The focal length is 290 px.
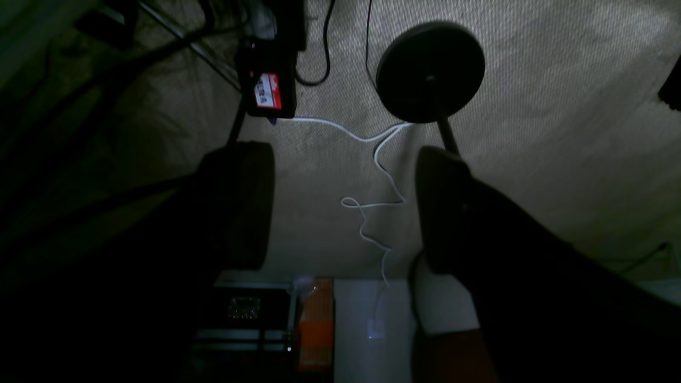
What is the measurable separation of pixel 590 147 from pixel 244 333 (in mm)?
1734

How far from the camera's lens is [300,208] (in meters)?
1.054

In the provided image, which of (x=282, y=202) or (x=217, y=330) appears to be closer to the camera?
(x=282, y=202)

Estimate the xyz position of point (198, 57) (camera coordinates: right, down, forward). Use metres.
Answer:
(-0.303, -0.286, 0.615)

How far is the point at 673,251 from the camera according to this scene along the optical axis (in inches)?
51.51

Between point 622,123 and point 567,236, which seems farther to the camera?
point 567,236

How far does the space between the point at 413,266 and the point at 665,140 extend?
38.94 inches

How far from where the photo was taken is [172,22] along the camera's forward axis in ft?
1.845

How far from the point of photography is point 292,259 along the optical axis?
138.3 centimetres

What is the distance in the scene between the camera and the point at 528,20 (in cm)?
54.8

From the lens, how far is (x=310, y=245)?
4.181 feet

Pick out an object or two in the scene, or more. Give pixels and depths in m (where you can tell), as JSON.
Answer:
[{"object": "white cable", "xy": [376, 205]}, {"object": "red-labelled black box", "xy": [268, 90], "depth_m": 0.591}]

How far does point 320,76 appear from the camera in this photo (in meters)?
0.646

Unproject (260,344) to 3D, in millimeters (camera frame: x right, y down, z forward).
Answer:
(-440, 837, 1596)

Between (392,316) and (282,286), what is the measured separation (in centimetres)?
64.0

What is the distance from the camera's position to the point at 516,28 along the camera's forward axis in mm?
560

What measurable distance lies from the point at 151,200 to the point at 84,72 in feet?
1.578

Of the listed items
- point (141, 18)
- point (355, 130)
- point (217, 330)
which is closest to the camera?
point (141, 18)
